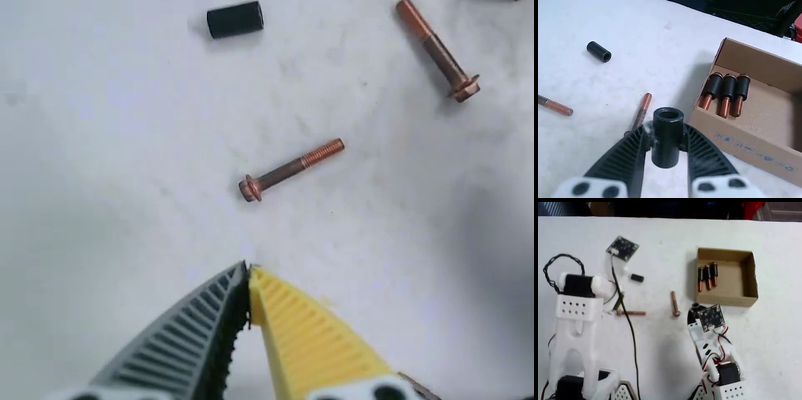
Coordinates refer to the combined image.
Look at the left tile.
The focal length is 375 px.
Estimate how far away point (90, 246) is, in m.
0.272
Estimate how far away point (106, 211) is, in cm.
26.8
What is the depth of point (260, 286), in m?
0.113
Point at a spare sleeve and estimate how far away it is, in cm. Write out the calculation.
Position in the image: (235, 18)
Opposite edges: (208, 25), (262, 14)
Size in the image = sqrt((262 - 208)^2 + (25 - 14)^2) = 55 px
True size: about 3.4 cm
Distance from the camera = focal length * true size / size in the image = 375 * 3.4 / 55 = 23.2 cm
